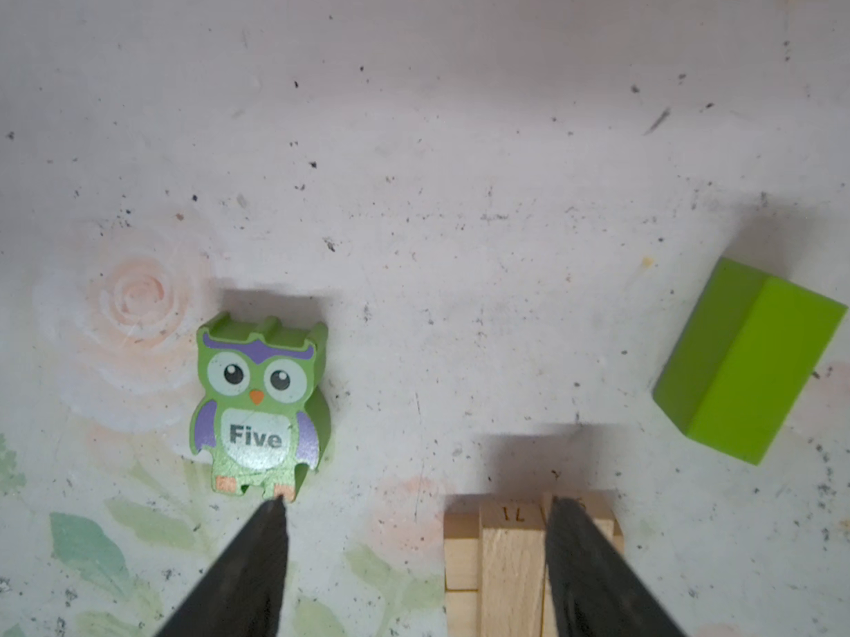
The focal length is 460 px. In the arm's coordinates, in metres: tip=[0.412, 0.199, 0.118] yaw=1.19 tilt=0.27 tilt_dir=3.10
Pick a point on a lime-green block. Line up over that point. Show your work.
Lime-green block: pixel (759, 329)
Spot straight below the gripper: (435, 333)
Offset right in the image ≈ 0.112 m
Offset up in the image ≈ 0.015 m
Image right, in the arm's axes = (cos(yaw), sin(yaw)) = (cos(1.19), sin(1.19)) = (0.372, 0.928)
Image up, in the arm's axes = (-sin(yaw), cos(yaw)) = (-0.928, 0.372)
Move = offset right × image right + offset up × image up = 0.112 × (0.372, 0.928) + 0.015 × (-0.928, 0.372) = (0.028, 0.110) m
Goal = tip + move = (0.412, 0.199) + (0.028, 0.110) = (0.440, 0.309) m
Distance to move = √(0.028² + 0.110²) = 0.114 m
Already lined up (within 0.02 m)? 0.114 ≥ 0.02, so no
